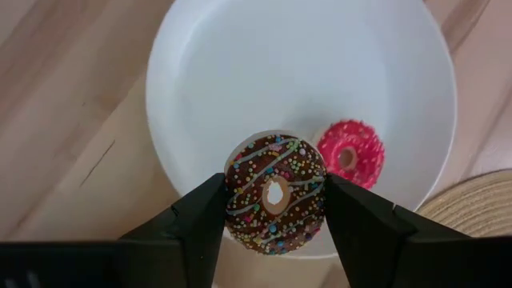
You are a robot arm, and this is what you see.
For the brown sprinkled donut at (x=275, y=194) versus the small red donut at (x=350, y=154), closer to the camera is the brown sprinkled donut.
